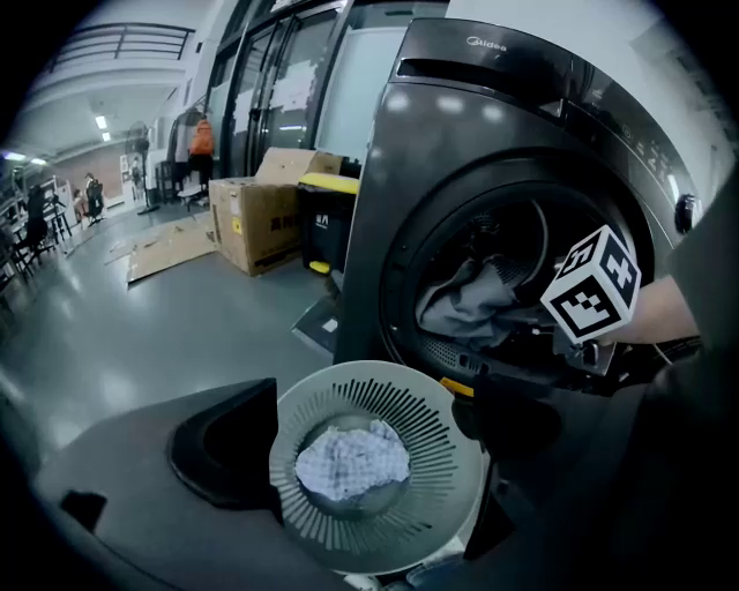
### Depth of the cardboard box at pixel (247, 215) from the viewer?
About 67.0 cm.

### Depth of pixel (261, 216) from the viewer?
About 74.0 cm.

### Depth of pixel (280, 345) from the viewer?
About 59.3 cm.

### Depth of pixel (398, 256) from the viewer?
About 24.4 cm.

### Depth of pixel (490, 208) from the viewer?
About 17.2 cm.

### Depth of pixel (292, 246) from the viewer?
About 103.0 cm.

